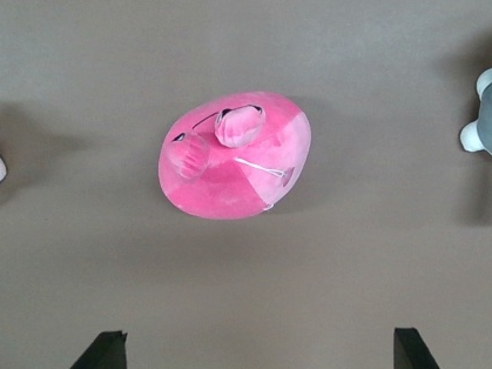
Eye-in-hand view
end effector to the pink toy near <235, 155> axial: 12 in
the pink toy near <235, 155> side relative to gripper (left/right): Left
